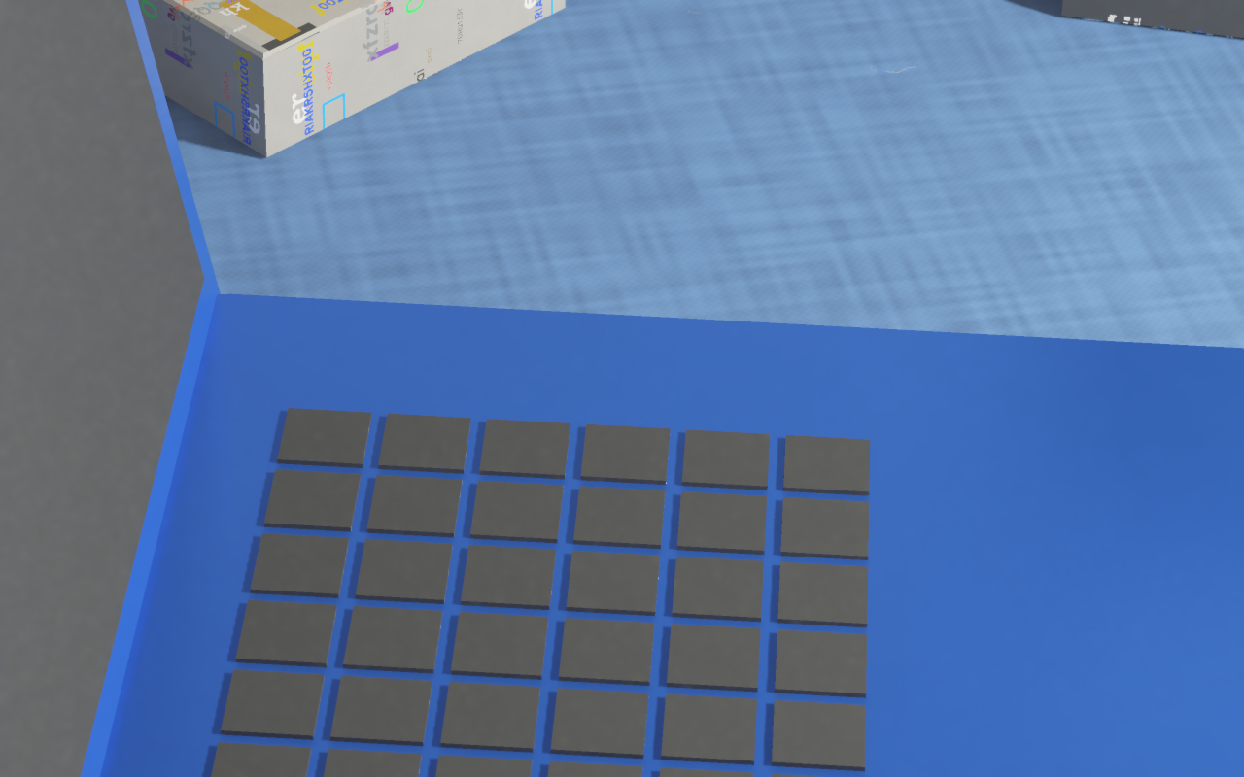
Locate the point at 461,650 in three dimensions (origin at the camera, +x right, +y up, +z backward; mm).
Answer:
(-28, -46, -701)

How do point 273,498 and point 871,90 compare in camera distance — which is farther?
point 871,90

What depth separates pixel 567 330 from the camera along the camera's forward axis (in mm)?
780

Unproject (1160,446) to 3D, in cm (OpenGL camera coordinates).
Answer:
(10.3, -1.1, -75.4)

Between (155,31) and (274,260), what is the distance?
0.071 metres

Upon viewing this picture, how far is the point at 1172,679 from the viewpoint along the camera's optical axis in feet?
2.298

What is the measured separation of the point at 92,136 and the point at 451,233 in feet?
0.438

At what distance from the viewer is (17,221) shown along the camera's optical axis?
0.657 meters

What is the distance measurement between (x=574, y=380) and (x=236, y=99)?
0.402ft

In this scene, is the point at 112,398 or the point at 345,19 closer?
the point at 112,398

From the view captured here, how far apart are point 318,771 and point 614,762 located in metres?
0.051

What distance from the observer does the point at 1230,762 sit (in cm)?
68.3

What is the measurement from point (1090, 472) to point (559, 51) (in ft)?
0.635

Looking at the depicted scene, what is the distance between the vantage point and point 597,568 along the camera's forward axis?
0.720 meters

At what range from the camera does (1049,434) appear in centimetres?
75.6

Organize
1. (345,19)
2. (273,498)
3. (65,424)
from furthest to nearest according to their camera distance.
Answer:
(345,19), (273,498), (65,424)

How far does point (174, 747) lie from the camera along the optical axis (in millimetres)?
680

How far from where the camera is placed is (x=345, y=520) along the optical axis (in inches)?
28.71

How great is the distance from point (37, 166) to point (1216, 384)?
239mm

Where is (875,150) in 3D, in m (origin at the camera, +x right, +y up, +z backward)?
(0.055, 0.051, -0.855)

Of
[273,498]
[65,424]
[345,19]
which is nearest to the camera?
[65,424]

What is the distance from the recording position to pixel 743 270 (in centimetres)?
81.8

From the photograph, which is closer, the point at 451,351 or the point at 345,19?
the point at 451,351
